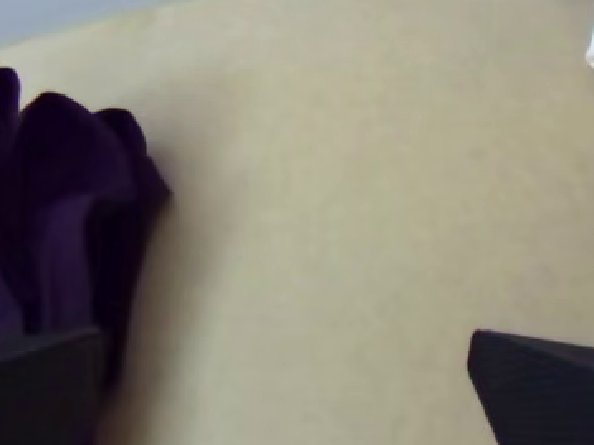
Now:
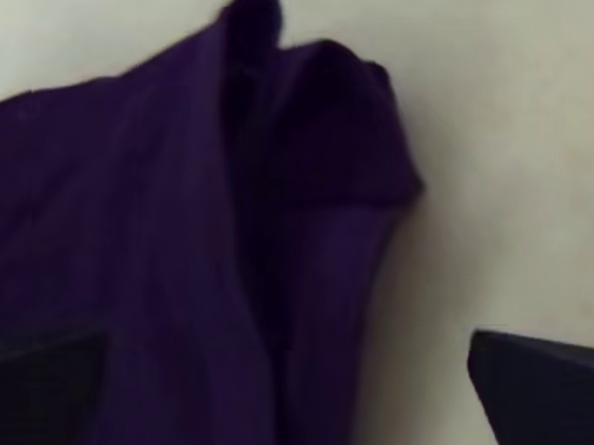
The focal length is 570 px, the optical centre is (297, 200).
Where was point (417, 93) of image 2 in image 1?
[172, 130]
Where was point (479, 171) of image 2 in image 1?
[214, 177]
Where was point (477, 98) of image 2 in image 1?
[216, 126]
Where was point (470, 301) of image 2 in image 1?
[208, 272]
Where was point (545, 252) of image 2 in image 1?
[262, 227]
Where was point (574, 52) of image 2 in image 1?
[292, 76]
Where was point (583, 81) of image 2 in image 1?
[296, 97]
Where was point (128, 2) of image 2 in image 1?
out of view
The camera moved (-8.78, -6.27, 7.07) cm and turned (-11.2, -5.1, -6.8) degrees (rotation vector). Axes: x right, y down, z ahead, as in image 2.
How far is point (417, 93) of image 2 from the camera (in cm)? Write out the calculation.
In image 1: (172, 130)
Lens distortion: small
Corrected for the turn = (172, 130) rotated by (11.2, 5.1, 6.8) degrees = (236, 3)
Disparity in x = 236 - 417 = -181 px
Pixels from centre = 236 - 297 = -61 px
Depth = (focal length * move right - pixels from centre * move ahead) / disparity = (570 * (-8.78) - (-61) * 7.07) / (-181) = (-5004.6 - (-431.27)) / (-181) = -4573.33 / (-181) = 25.3 cm
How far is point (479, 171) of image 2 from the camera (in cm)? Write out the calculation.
In image 1: (214, 177)
Lens distortion: too large to triangulate
Estimated depth ~ 22.7 cm
